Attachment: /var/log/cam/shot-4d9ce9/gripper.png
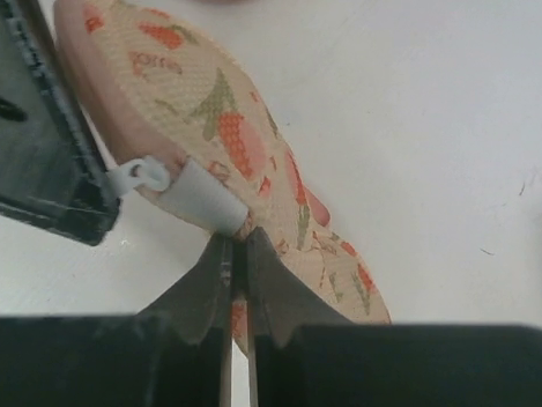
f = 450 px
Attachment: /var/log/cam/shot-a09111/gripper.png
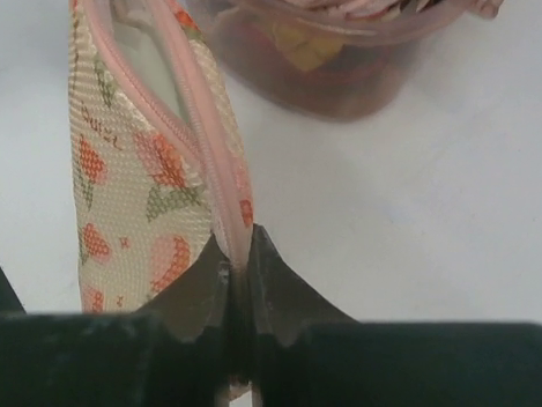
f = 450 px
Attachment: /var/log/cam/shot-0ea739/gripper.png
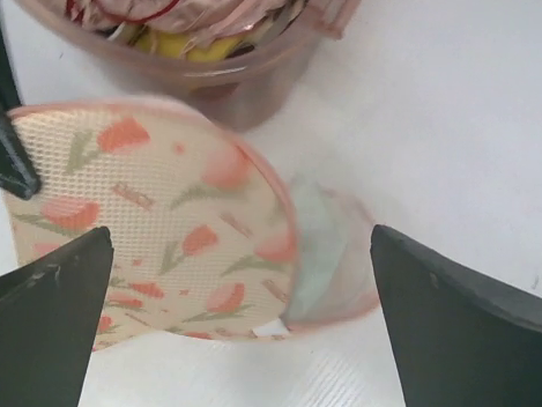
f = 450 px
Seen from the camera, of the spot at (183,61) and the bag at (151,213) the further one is the spot at (183,61).
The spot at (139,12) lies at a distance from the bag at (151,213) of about 23.3 cm.
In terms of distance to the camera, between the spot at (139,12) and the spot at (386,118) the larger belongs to the spot at (386,118).
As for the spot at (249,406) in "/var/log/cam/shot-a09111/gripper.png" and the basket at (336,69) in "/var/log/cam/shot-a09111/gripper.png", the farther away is the basket at (336,69) in "/var/log/cam/shot-a09111/gripper.png".
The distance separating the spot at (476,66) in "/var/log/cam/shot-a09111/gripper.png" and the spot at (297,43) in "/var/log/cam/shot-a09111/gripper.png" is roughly 20.9 cm.
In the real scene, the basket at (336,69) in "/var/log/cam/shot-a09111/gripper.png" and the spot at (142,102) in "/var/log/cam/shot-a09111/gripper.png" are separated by 30.3 cm, point to point.
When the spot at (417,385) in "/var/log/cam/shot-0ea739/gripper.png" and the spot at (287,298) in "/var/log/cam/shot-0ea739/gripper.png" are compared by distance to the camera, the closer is the spot at (417,385) in "/var/log/cam/shot-0ea739/gripper.png".
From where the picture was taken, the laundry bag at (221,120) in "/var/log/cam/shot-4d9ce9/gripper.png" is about 13.9 cm away.
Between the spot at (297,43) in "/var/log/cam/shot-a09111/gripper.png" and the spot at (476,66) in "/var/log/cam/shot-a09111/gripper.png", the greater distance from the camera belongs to the spot at (476,66) in "/var/log/cam/shot-a09111/gripper.png".
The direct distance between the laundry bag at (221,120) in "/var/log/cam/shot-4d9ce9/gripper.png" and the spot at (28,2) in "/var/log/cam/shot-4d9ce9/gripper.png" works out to 6.4 cm.
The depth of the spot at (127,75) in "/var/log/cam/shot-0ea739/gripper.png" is 47.2 cm.
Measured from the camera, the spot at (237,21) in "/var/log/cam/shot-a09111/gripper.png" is 39.0 cm away.
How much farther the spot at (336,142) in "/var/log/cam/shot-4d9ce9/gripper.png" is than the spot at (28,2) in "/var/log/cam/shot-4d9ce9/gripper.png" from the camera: 28.7 cm.
